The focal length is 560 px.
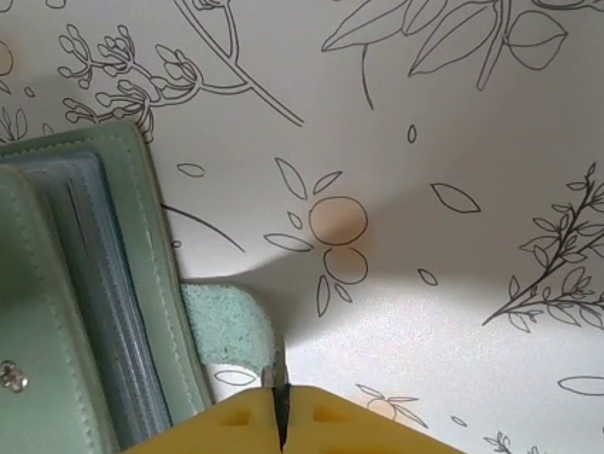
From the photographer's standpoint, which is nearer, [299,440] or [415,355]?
[299,440]

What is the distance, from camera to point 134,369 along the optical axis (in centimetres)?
13.7

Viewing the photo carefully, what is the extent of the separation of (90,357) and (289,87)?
7.6 centimetres

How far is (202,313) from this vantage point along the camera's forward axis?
0.450 ft

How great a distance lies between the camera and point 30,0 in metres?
0.12

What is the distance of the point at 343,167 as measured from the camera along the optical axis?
0.11 meters

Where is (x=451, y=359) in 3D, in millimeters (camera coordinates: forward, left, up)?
(120, -31, -28)

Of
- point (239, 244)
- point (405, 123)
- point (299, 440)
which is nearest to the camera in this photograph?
point (299, 440)

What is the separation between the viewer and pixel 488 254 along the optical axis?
110 millimetres

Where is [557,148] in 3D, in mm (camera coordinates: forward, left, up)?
(99, -45, 14)

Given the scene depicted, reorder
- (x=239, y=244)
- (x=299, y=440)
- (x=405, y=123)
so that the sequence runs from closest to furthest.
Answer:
(x=299, y=440) → (x=405, y=123) → (x=239, y=244)

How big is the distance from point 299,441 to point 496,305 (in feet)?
0.19

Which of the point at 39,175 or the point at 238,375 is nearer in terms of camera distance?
the point at 39,175

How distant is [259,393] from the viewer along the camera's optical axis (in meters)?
0.09

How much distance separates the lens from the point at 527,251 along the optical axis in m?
0.11

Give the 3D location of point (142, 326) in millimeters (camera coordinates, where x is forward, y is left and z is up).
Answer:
(137, 40, -25)

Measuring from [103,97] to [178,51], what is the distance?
0.93 inches

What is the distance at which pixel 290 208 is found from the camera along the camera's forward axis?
4.75 inches

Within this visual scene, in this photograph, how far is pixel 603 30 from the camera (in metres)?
0.09

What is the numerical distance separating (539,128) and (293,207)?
0.05m

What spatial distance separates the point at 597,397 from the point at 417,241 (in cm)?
4.6

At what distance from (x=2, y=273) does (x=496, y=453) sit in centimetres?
11.6
